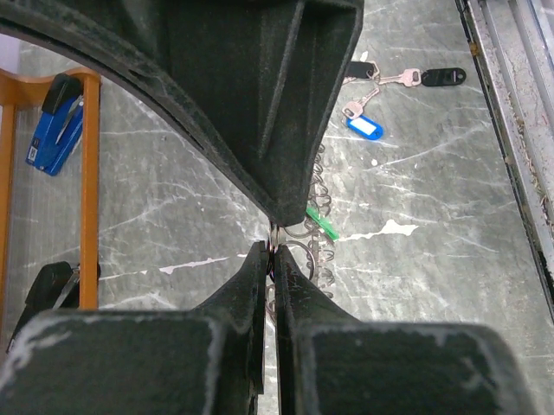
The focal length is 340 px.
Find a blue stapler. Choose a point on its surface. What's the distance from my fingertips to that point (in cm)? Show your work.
Where the fingertips would meet: pixel (279, 252), depth ≈ 14.9 cm
Blue stapler: pixel (58, 130), depth ≈ 50.6 cm
Ahead = object depth − fingertip depth = 50.6 − 14.9 = 35.7 cm
Right of the fingertips ≈ -33.0 cm
Down from the fingertips ≈ -13.9 cm
Straight-line distance = √(ahead² + right² + down²) = √(35.7² + (-33.0)² + (-13.9)²) = 50.6 cm
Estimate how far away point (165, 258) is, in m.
0.454
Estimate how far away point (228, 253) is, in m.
0.431
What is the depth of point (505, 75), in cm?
38.2
